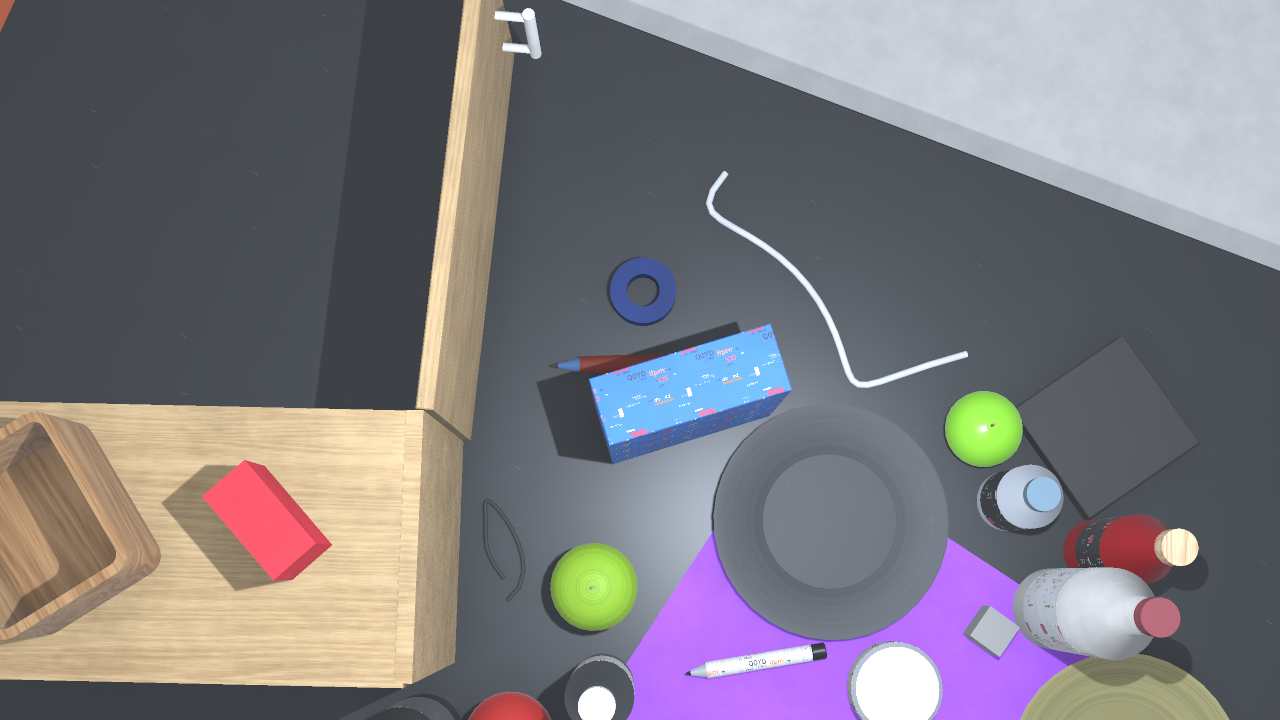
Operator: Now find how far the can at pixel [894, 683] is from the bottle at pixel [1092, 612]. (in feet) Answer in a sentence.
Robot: The actual distance between the bottle at pixel [1092, 612] and the can at pixel [894, 683] is close to 0.8ft.
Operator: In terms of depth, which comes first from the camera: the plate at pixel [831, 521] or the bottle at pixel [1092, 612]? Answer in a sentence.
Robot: Between the bottle at pixel [1092, 612] and the plate at pixel [831, 521], the nearer to the camera turns out to be the bottle.
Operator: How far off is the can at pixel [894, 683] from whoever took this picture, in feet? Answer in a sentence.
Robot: The distance between the lens and the can at pixel [894, 683] is 4.6ft.
